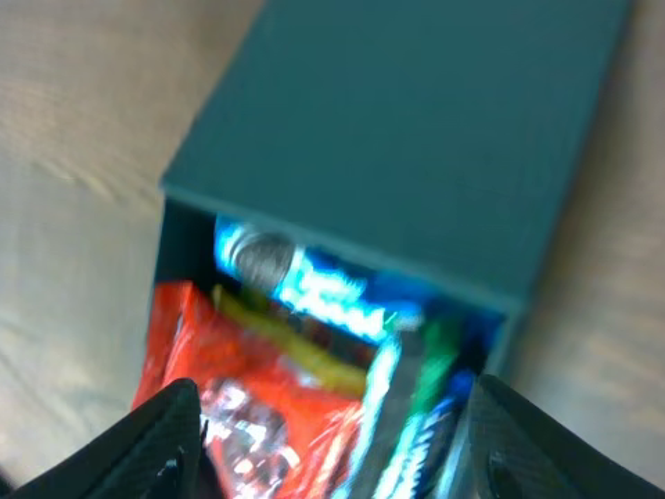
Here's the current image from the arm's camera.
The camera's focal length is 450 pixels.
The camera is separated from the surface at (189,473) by 9.0 cm.
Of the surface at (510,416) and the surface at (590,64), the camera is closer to the surface at (510,416).
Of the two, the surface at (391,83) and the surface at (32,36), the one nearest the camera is the surface at (391,83).
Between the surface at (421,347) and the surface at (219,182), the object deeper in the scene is the surface at (219,182).
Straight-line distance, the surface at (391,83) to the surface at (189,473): 19.0 cm.
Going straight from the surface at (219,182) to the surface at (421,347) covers 13.3 cm.
